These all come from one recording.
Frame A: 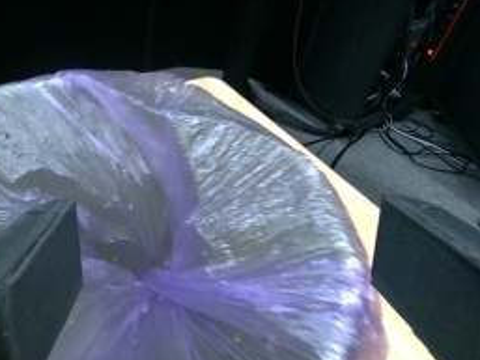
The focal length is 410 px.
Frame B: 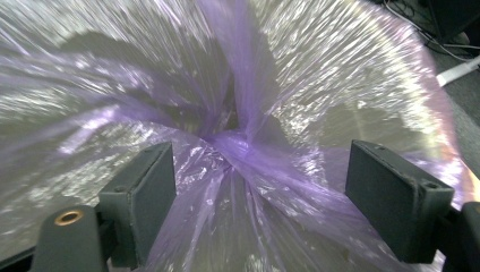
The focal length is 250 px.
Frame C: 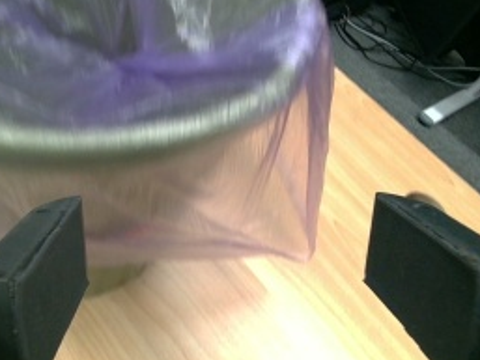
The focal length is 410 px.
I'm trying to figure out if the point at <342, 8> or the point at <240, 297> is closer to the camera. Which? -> The point at <240, 297>.
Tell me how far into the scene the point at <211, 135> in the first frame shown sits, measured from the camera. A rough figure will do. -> ~0.2 m.
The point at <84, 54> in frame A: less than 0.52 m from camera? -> Nope.
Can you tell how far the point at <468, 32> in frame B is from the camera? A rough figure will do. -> ~1.5 m.
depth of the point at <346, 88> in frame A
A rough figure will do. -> ~1.7 m.
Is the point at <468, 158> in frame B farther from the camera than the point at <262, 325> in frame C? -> Yep.
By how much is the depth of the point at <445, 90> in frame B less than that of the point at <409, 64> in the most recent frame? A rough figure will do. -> 0.5 m.
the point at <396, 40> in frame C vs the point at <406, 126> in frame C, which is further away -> The point at <396, 40> in frame C.
